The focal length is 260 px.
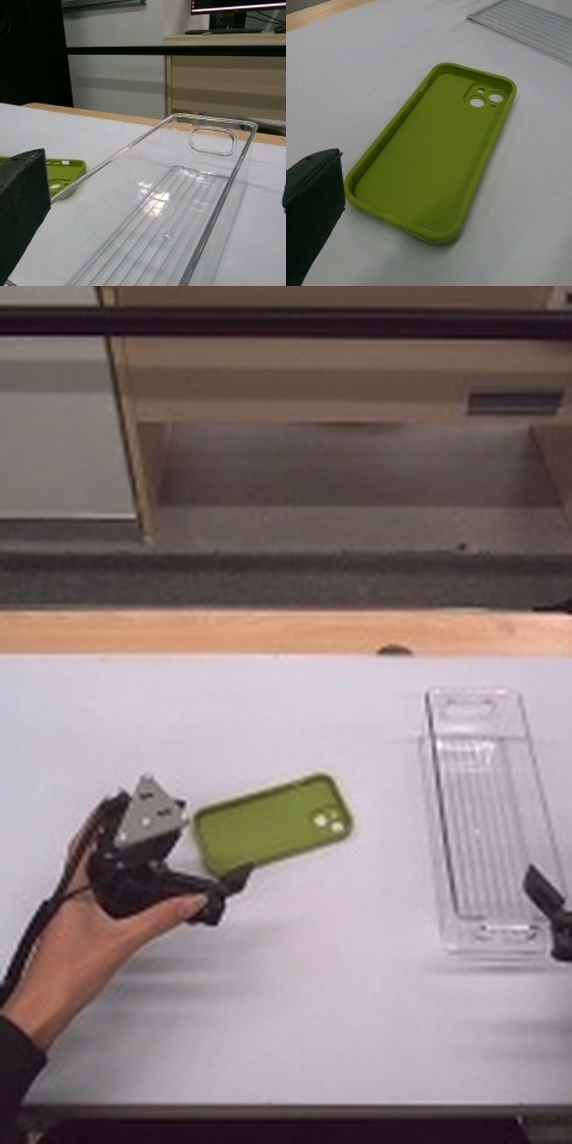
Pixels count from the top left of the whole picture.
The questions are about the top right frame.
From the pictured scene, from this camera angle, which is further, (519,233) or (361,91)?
(361,91)

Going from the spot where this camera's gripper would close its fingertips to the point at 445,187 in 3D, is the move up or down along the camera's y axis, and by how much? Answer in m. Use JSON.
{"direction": "down", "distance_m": 0.022}

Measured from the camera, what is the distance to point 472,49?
10.84 inches

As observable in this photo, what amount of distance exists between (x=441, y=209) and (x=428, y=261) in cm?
3.2

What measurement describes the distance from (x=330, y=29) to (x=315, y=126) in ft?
0.530

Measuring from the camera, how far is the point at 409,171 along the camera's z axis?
0.579ft

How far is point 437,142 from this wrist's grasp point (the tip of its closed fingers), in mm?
80

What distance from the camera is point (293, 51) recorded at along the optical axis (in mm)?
277

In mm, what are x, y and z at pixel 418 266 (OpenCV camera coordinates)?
(-5, 66, 138)

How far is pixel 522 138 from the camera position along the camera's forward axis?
19.4 centimetres

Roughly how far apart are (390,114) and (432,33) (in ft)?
0.446

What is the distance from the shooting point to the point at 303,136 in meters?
0.200

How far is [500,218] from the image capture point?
15.4 centimetres

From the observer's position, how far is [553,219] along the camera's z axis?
15.3 cm

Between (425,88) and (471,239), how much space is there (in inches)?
5.25

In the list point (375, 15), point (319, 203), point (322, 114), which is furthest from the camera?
point (375, 15)

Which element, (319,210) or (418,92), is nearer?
(319,210)

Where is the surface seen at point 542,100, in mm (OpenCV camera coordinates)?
(98, -37, 221)

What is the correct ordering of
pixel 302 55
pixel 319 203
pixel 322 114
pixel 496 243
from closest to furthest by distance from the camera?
pixel 319 203 → pixel 496 243 → pixel 322 114 → pixel 302 55

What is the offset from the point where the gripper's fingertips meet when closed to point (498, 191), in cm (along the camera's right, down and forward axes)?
(3.3, 2.4, 5.3)

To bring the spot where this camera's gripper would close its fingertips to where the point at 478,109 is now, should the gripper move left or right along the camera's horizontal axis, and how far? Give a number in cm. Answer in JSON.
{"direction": "right", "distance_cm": 2.9}

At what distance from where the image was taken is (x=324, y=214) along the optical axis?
79 millimetres

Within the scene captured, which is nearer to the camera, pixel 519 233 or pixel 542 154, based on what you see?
pixel 519 233

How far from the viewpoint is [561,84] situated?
23.6cm

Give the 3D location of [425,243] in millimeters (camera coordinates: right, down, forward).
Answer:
(-2, 57, 146)

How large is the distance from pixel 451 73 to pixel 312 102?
126 mm

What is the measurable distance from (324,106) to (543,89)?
19.3 centimetres
